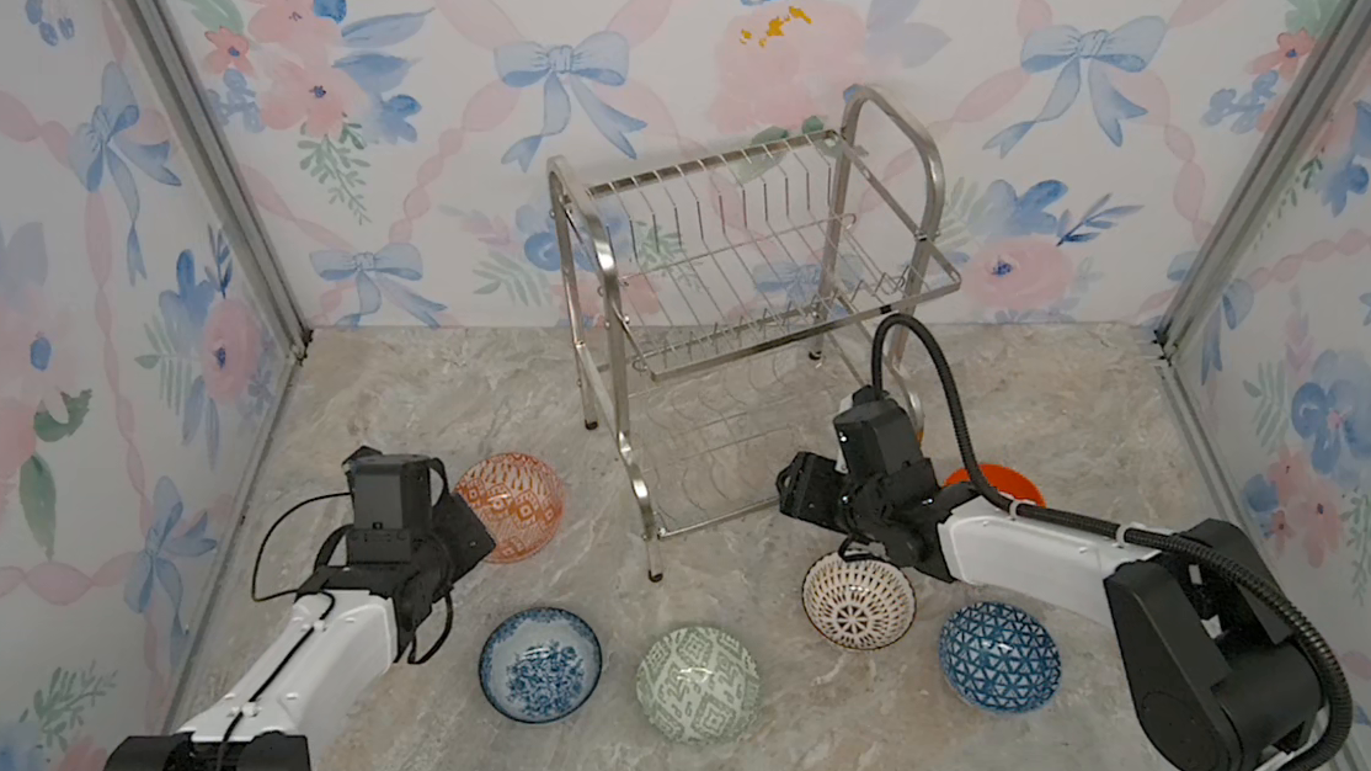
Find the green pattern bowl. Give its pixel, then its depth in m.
(710, 698), 0.903 m
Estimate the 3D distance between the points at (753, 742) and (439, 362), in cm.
62.9
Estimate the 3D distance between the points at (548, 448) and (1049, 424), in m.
0.615
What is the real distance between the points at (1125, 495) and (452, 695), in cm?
78.3
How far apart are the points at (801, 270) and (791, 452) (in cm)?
24.9
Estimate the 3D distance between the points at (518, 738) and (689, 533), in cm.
25.9
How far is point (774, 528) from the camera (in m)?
1.036
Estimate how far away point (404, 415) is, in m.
1.142
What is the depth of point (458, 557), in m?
0.818
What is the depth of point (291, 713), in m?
0.488
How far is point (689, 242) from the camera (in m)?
1.158
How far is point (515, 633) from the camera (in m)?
0.911
